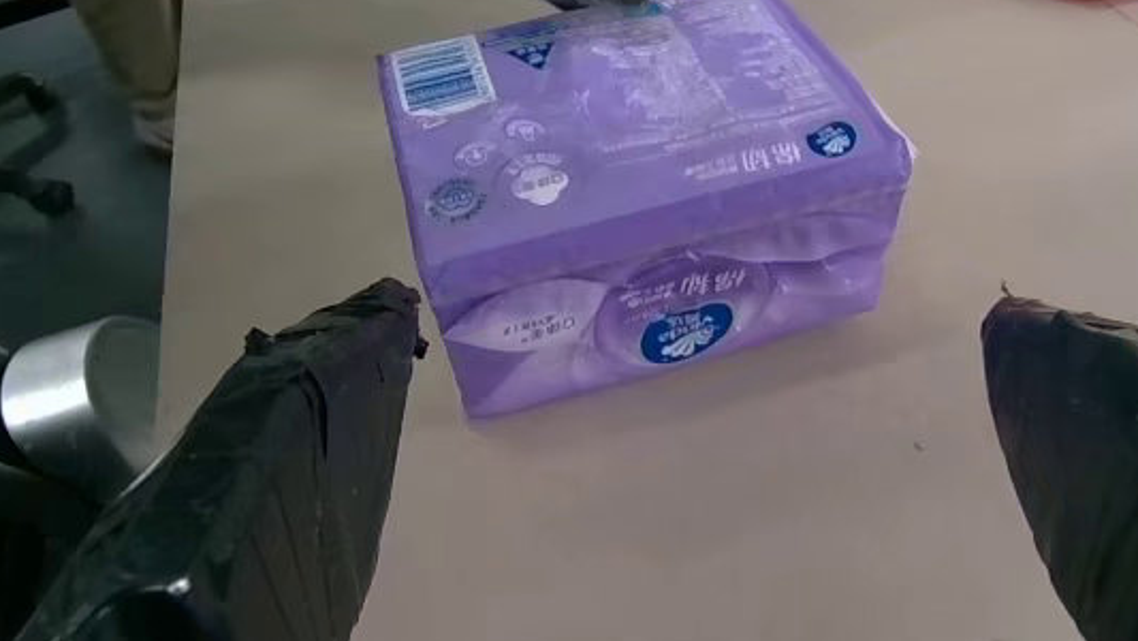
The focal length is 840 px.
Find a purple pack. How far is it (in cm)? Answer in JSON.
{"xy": [658, 186], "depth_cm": 19.5}
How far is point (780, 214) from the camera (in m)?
0.195
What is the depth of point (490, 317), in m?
0.190
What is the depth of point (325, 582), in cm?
7.2
